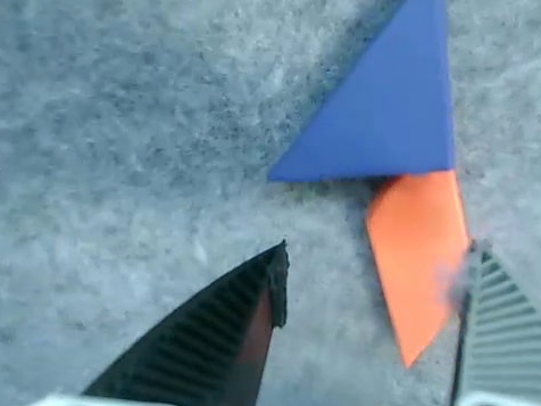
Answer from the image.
depth gap the surface at x=423, y=34 vs the surface at x=200, y=391 = 22 mm.
viewer distance to the surface at x=210, y=208 = 148 mm.
viewer distance to the surface at x=94, y=113 = 141 mm.
the surface at x=168, y=307 / the surface at x=321, y=356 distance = 50 mm.
range to the surface at x=321, y=356 = 164 mm.
